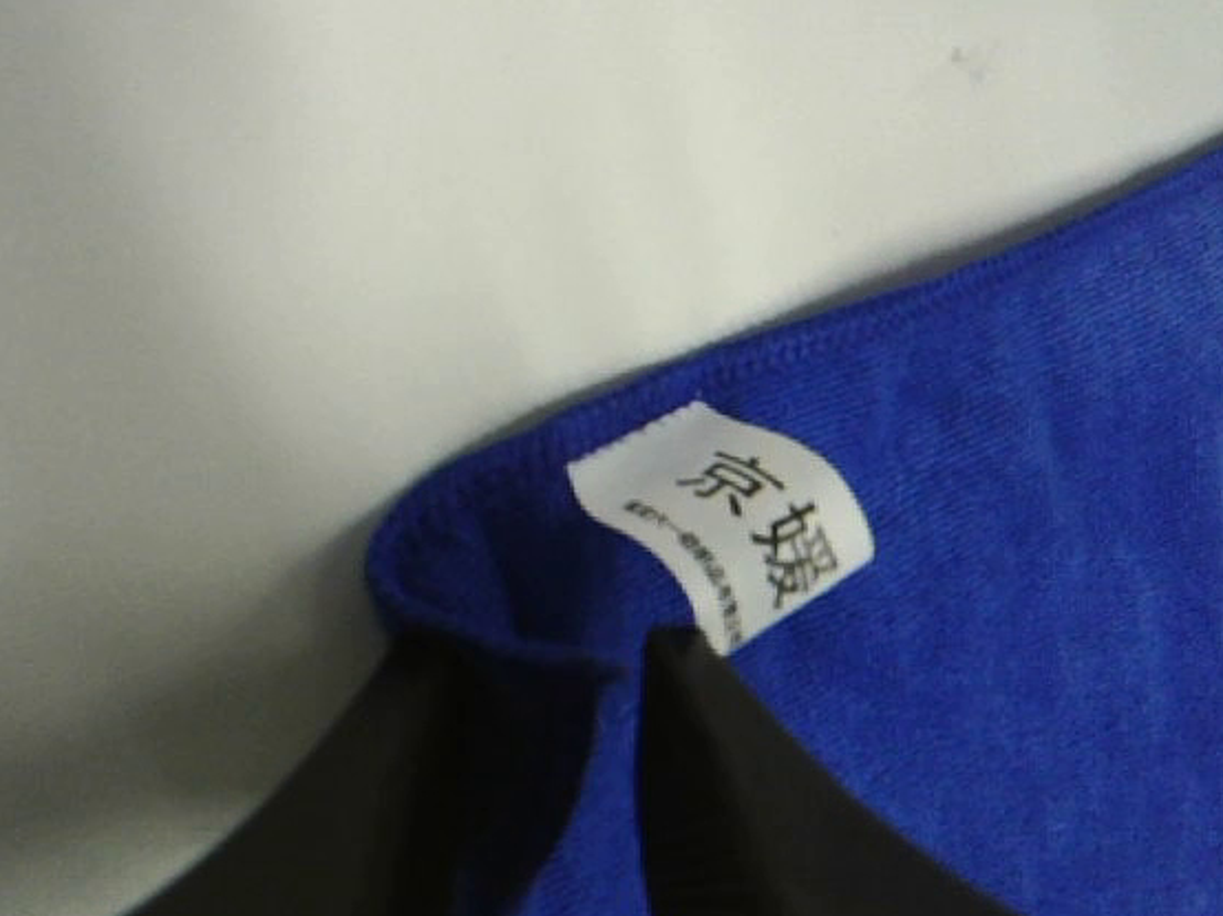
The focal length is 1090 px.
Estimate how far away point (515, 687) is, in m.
0.110
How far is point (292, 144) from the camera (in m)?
0.114
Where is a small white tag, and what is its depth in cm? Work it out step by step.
Position in the image: (734, 528)
Endpoints: (663, 416), (791, 614)
Apparent span = sqrt((791 - 663)^2 + (614 - 416)^2) = 236 px
Real span ≈ 2.9 cm
Distance from the camera = focal length * real span / apparent span = 1090 * 2.9 / 236 = 13.4 cm
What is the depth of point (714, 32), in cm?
14.2
